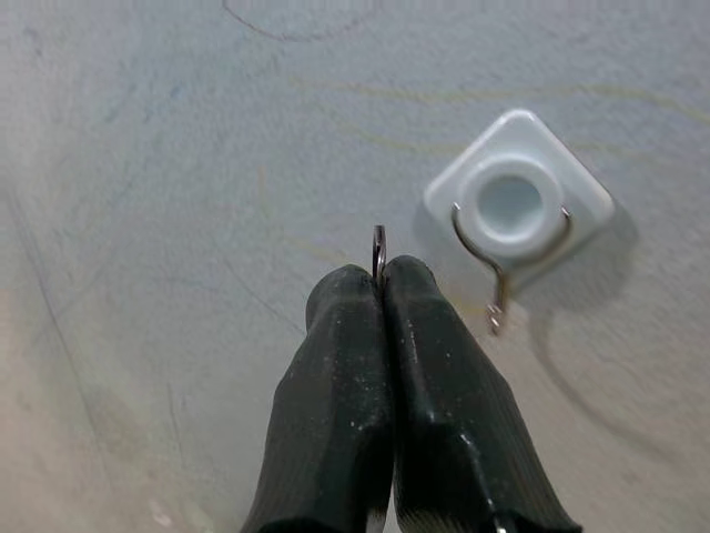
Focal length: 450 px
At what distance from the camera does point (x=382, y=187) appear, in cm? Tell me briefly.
Maybe 15.5 cm.
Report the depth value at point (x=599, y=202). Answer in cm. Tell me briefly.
The depth is 12.1 cm.
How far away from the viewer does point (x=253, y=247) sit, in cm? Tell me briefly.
It's 19.1 cm away.
